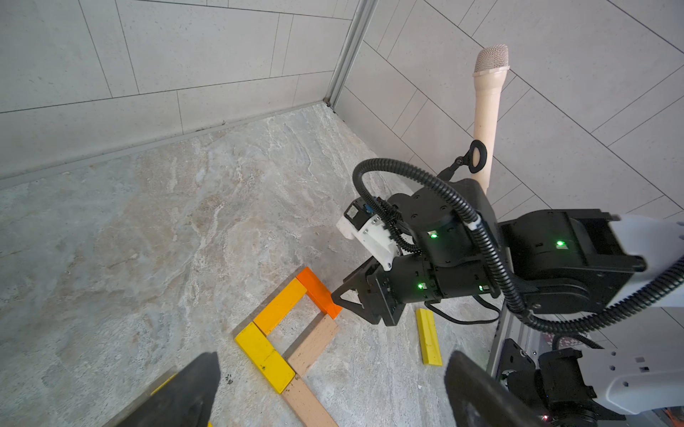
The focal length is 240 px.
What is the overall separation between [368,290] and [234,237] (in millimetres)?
236

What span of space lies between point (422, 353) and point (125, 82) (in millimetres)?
632

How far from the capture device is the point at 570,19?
0.41 metres

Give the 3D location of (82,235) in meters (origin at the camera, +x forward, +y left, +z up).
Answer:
(0.319, 0.335, -0.013)

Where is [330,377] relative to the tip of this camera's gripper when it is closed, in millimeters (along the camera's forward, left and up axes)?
(251, 2, -157)

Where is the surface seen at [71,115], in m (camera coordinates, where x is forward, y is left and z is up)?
(0.341, 0.372, 0.146)

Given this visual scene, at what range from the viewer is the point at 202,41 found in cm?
40.0

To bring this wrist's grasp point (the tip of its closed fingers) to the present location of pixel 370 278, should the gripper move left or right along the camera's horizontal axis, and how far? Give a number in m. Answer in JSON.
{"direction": "right", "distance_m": 0.048}

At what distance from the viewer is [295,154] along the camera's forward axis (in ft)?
1.83

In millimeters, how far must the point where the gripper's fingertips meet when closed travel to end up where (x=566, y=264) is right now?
217

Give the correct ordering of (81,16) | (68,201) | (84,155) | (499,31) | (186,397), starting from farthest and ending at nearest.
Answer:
(499,31) → (84,155) → (68,201) → (81,16) → (186,397)

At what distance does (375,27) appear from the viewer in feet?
2.01

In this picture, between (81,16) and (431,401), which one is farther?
(431,401)

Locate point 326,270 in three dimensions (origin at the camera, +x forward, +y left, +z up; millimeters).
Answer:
(434, 10, -79)

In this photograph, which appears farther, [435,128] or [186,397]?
[435,128]

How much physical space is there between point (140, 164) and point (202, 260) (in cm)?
19.7

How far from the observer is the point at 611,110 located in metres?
0.42

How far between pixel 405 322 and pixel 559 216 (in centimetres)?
29.4

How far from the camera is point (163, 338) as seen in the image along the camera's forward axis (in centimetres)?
29.7

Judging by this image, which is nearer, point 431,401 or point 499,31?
point 431,401

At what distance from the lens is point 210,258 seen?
0.37m

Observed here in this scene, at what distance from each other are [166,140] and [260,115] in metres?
0.22

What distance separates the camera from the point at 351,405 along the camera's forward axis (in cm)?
33.8

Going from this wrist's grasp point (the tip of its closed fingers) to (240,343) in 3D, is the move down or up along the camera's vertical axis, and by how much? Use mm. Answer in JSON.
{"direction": "down", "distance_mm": 99}

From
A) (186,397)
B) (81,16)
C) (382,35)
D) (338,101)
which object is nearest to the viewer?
(186,397)

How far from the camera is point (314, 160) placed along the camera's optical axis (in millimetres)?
573

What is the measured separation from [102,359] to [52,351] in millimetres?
47
